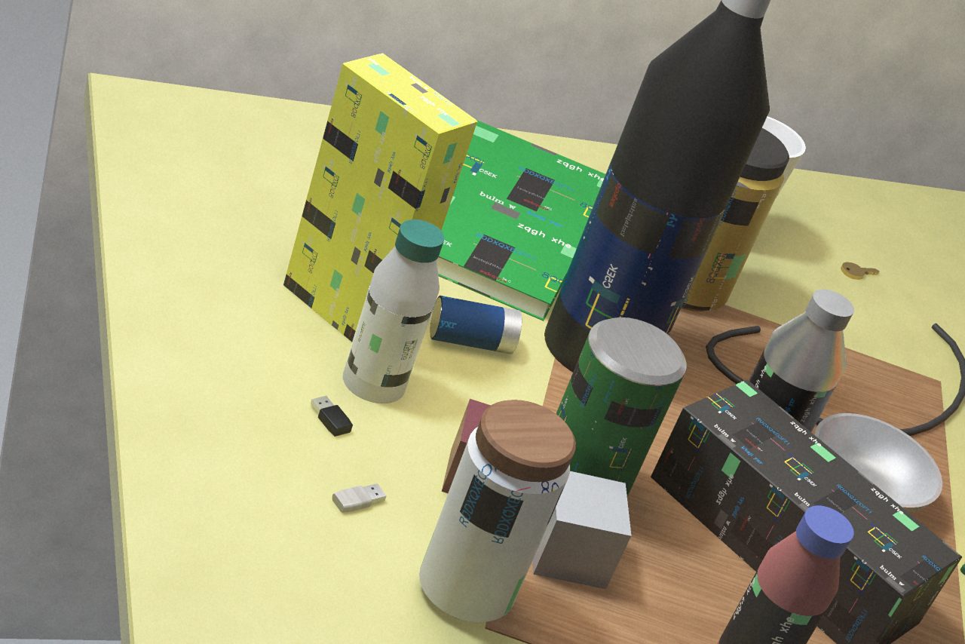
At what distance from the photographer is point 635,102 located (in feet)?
3.656

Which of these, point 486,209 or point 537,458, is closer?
point 537,458

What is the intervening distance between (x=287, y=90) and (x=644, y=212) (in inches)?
20.43

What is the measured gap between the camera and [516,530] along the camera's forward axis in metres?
0.923

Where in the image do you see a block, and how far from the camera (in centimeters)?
(585,532), 100.1 centimeters

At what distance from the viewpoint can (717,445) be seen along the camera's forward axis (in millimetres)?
1082

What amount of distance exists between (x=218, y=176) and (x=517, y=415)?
17.77 inches

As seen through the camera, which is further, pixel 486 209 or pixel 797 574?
pixel 486 209

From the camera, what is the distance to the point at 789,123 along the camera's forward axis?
167.9cm

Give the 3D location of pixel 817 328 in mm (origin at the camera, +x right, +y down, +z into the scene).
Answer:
(229, 4, 1111)

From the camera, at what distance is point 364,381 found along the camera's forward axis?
1104 millimetres

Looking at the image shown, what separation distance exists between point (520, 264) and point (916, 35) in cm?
60.6

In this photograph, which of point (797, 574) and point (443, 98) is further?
point (443, 98)

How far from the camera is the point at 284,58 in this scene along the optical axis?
4.922 feet

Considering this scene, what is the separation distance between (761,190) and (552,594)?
397 millimetres

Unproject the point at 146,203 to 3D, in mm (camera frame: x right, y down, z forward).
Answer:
(-253, -89, 1221)

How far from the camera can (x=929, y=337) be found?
1.397 m

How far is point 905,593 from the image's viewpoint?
1.006m

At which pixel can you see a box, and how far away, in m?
(373,182), 1.096 m
